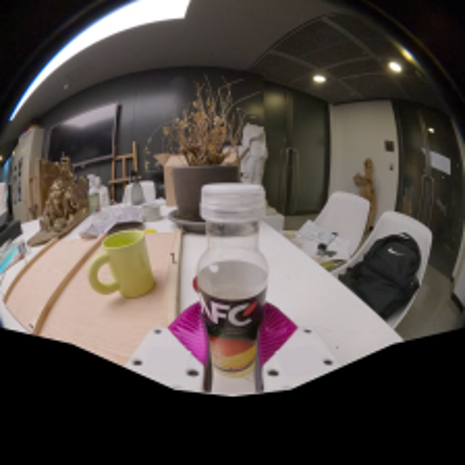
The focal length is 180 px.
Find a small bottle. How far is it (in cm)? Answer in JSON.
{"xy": [231, 272], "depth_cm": 9.1}
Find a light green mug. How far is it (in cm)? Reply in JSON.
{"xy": [127, 256], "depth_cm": 23.8}
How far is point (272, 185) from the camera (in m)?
3.195
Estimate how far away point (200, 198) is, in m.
0.537
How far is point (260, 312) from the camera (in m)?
0.103
